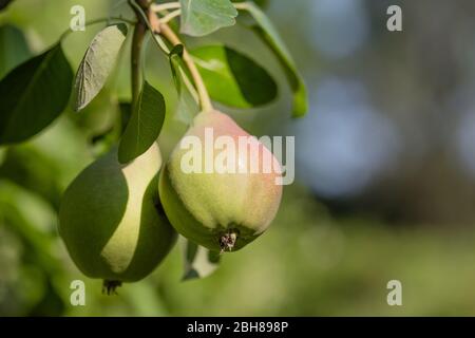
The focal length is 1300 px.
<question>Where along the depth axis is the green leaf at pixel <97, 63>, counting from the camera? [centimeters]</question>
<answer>67.2 cm.</answer>
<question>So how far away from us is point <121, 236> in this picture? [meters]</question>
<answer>0.699 m.</answer>
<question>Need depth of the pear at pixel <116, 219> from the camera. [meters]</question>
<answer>0.699 m.</answer>
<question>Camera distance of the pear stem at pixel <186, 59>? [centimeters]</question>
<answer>73.0 cm.</answer>
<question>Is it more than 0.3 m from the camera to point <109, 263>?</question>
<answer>Yep.</answer>
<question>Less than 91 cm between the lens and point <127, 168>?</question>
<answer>Yep.</answer>
